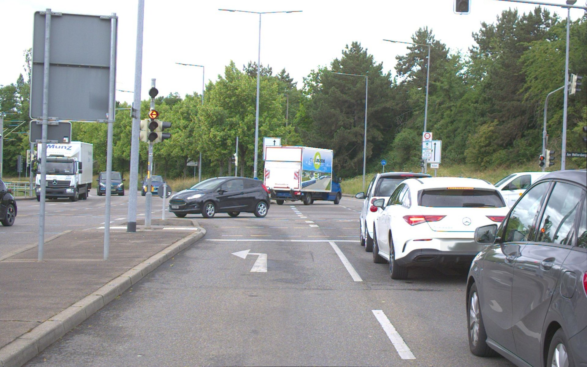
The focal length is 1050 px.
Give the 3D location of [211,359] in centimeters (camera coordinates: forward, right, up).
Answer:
(850, -65, -145)

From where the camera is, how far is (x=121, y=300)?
11.9m

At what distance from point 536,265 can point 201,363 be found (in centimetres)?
284

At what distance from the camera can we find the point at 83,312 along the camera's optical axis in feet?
33.3

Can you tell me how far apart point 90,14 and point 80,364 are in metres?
8.59

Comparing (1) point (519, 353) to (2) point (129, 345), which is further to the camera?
(2) point (129, 345)

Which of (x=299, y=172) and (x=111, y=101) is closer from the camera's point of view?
(x=111, y=101)

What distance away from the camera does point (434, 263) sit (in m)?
13.8

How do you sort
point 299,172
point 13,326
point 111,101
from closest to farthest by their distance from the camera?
1. point 13,326
2. point 111,101
3. point 299,172

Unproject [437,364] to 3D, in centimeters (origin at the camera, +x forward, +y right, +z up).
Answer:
(834, 116, -146)

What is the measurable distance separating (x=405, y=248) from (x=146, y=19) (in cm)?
1129

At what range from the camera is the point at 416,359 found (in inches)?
334

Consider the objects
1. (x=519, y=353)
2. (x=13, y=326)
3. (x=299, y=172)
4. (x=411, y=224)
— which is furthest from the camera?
(x=299, y=172)

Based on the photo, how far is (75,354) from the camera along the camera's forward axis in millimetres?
8540

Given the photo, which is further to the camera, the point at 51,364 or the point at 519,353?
the point at 51,364

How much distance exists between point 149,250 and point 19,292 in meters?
6.20

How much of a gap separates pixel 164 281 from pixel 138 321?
12.0 feet

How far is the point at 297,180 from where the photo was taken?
58.7 m

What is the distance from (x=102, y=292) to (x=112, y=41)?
5.18m

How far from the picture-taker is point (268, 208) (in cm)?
3759

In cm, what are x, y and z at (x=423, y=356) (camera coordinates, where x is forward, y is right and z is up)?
(864, 109, -145)

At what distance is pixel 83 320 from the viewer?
388 inches

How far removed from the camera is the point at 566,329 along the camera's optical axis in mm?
5665
